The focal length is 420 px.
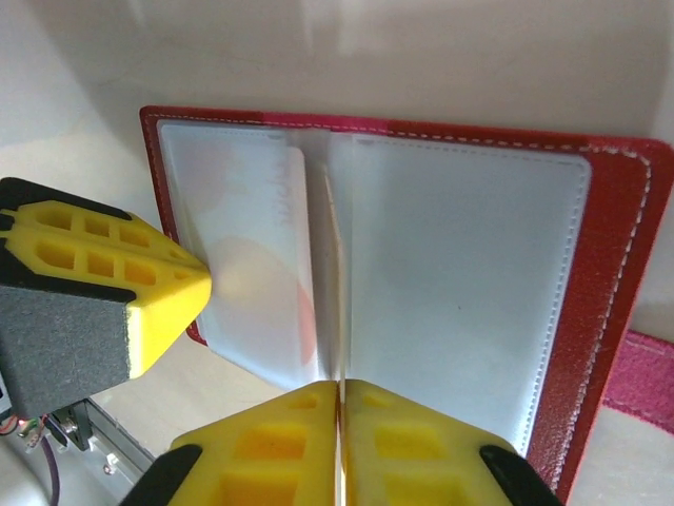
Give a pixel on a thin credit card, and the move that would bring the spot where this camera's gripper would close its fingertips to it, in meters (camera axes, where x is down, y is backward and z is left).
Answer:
(339, 265), offset (-0.030, -0.031, 0.000)

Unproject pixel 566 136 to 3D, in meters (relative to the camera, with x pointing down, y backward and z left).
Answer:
(-0.023, -0.082, -0.046)

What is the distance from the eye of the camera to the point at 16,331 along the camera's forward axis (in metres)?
0.11

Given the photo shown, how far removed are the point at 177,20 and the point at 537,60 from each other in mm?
111

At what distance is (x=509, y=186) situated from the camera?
8.9cm

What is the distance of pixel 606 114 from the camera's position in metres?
0.08

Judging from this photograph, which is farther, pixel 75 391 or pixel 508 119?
pixel 75 391

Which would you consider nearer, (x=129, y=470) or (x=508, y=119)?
(x=508, y=119)

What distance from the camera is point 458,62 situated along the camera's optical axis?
91mm

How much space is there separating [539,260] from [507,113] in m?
0.03

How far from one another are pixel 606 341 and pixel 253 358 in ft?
0.40

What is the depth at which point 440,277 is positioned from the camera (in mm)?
106

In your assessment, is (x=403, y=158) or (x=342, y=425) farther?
(x=403, y=158)

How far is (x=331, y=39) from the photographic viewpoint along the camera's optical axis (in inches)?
4.17

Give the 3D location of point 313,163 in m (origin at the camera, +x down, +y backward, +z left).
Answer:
(-0.025, -0.117, 0.006)

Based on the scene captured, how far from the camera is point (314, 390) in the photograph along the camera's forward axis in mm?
83

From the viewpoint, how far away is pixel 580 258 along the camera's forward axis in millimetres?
86

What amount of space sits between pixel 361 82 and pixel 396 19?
0.054 feet
